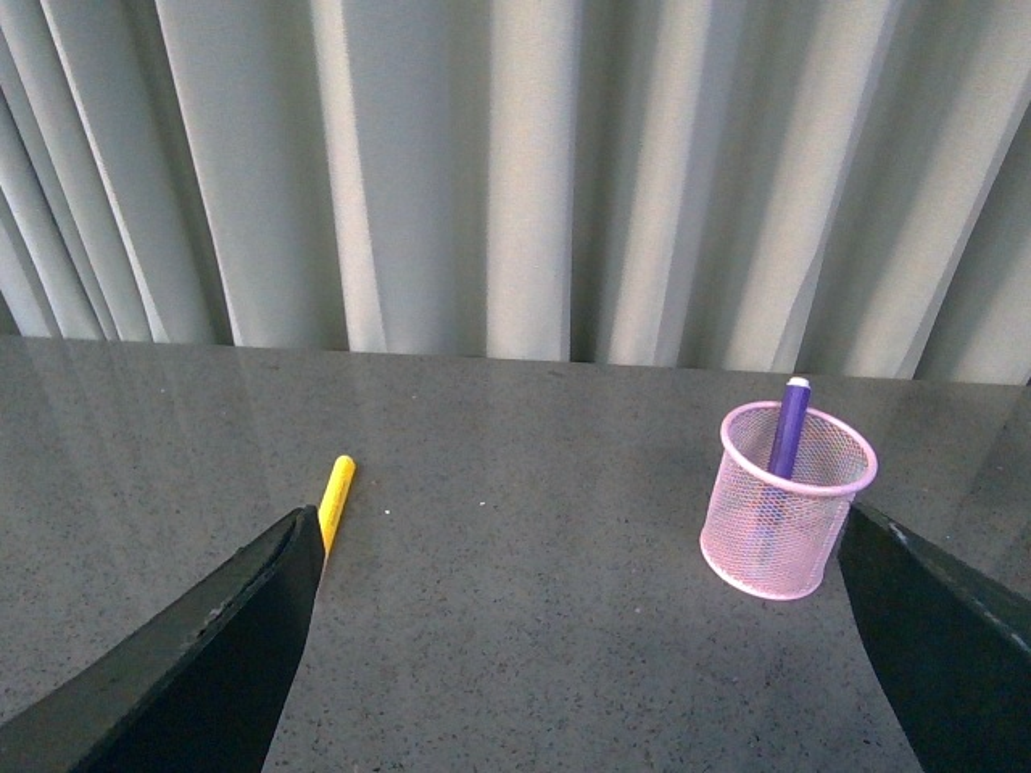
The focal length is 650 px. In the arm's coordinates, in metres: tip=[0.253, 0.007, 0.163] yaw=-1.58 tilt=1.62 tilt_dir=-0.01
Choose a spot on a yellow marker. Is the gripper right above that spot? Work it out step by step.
Yellow marker: at (335, 500)
Going straight down, the gripper lands: below the picture
Offset right in the picture ≈ -0.131 m
Offset up in the picture ≈ 0.293 m
Picture right, in the arm's axes = (cos(yaw), sin(yaw)) = (cos(-1.58), sin(-1.58)) = (-0.009, -1.000)
Picture up, in the arm's axes = (-sin(yaw), cos(yaw)) = (1.000, -0.009)
Move = offset right × picture right + offset up × picture up = -0.131 × (-0.009, -1.000) + 0.293 × (1.000, -0.009) = (0.294, 0.128) m
Target = tip + move = (0.253, 0.007) + (0.294, 0.128) = (0.547, 0.135) m
Length of the move = √(0.294² + 0.128²) = 0.321 m
Lined up (within 0.02 m)? 0.321 ≥ 0.02, so no
